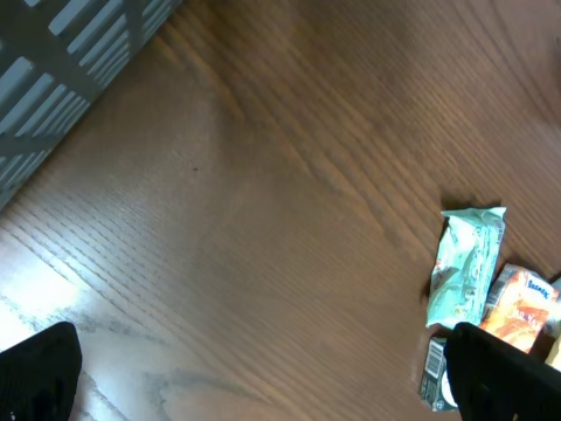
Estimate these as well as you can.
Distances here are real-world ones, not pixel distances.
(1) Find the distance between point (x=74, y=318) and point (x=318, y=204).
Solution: ~215 millimetres
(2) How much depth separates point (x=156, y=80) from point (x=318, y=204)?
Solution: ~49 millimetres
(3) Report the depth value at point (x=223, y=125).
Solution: ~296 millimetres
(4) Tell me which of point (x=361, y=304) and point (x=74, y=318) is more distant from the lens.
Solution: Point (x=361, y=304)
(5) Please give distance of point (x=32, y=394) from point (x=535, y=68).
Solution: ~455 millimetres
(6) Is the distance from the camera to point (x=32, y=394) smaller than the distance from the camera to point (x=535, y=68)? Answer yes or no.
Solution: Yes
